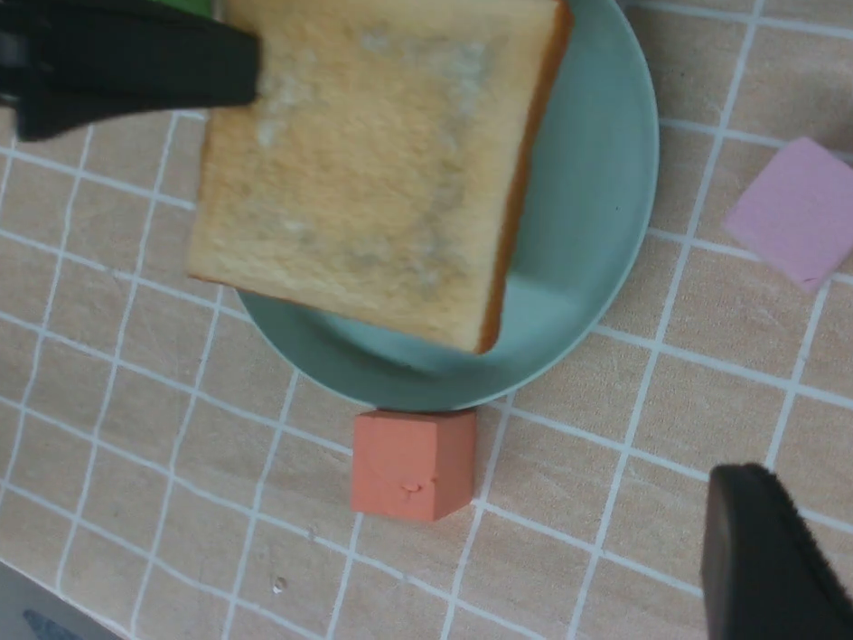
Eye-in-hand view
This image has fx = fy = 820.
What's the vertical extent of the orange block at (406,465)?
3.5 centimeters.

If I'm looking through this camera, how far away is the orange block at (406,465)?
29.4 centimeters.

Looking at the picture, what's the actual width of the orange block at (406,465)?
4.6 centimeters.

